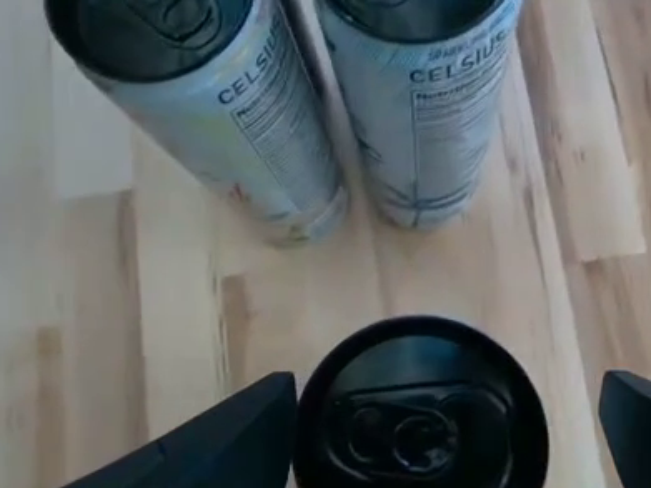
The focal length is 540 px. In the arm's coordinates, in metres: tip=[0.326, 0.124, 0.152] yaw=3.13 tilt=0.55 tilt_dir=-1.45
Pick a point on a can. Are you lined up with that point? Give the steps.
Can: at (192, 60)
Where the gripper would land: (457, 392)
Error right in the picture ≈ -0.065 m
Error up in the picture ≈ 0.080 m
Picture right, in the arm's axes = (cos(yaw), sin(yaw)) = (cos(3.13), sin(3.13)) = (-1.000, 0.012)
Picture up, in the arm's axes = (-sin(yaw), cos(yaw)) = (-0.012, -1.000)
Move = error right × picture right + error up × picture up = -0.065 × (-1.000, 0.012) + 0.080 × (-0.012, -1.000) = (0.064, -0.081) m
Target = tip + move = (0.326, 0.124) + (0.064, -0.081) = (0.390, 0.043) m
Distance to move = √(0.064² + (-0.081)²) = 0.103 m
Lined up (within 0.02 m)? 0.103 ≥ 0.02, so no
